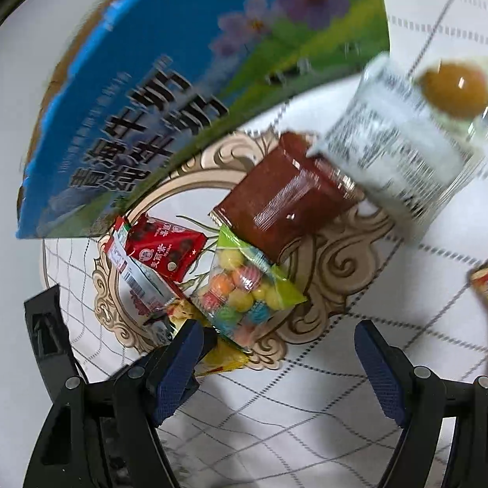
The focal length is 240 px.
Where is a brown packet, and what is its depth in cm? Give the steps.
Location: (279, 197)
Edge pixels: (250, 243), (325, 161)
Span in the image = √((325 - 250)² + (243 - 161)²) = 111 px
True span ≈ 7.0 cm
Depth = focal length · true span / span in the image = 240 · 7.0 / 111 = 15.1 cm
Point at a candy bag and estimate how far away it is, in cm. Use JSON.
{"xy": [240, 290], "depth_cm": 16.1}
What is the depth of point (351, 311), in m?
0.14
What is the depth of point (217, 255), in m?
0.17
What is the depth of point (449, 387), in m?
0.06
